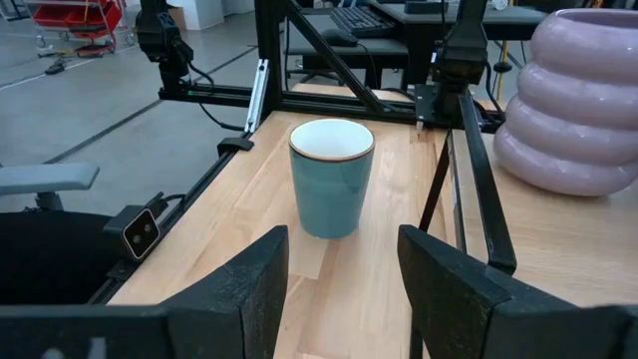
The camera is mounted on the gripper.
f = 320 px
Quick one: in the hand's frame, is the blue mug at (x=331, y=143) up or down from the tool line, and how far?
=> Down by 2.6 cm
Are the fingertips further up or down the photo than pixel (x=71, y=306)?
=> Up
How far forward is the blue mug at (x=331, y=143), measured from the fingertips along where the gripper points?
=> 23.8 cm
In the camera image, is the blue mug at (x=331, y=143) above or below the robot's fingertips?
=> Above
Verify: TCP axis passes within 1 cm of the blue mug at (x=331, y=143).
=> No
